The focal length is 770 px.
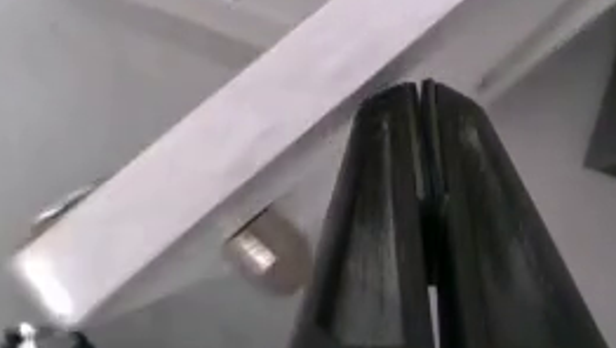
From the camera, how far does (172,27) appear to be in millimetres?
1032

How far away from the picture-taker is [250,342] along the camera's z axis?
1004mm

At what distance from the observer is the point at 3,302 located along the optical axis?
1016mm

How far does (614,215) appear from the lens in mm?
990

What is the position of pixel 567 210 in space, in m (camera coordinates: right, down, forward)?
(0.343, 0.048, 0.992)

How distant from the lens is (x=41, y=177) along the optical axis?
3.354 ft

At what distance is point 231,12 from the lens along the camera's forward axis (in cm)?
102.3

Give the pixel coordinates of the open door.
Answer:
[393, 36]

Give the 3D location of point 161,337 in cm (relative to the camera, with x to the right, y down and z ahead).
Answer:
(-18.7, 20.9, 100.8)

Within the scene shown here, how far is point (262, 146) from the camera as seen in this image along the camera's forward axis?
0.599 feet

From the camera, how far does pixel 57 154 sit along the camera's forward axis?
1.024 m
